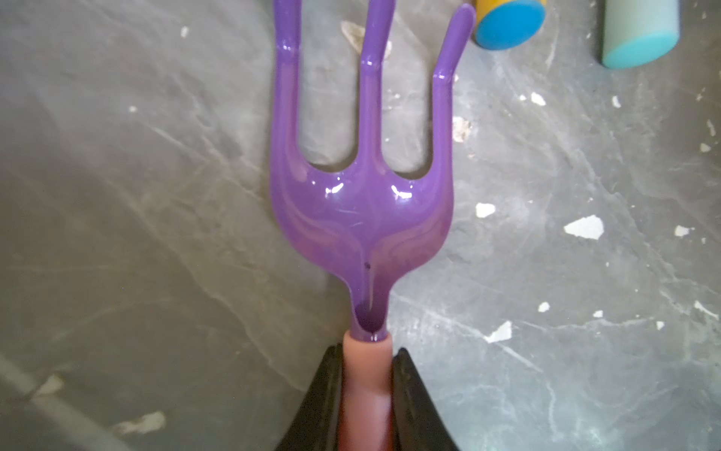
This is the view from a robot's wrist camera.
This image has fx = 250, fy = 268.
Can you tell how far the spot at pixel (252, 108) is from the camera? Don't use digits.
nine centimetres
how about the purple hand rake at (362, 218), is it farther than 20 centimetres from the camera
no
Length of the straight line joining the purple hand rake at (362, 218) and the spot at pixel (280, 288)? Don't use digits.
four centimetres
At what distance from the camera does the spot at pixel (305, 150) appear? Don't use digits.
nine centimetres
Depth reading at the spot at pixel (285, 139)? Don't use digits.
nine centimetres
I'm checking: the spot at pixel (269, 325) further than 6 centimetres from the camera?
yes
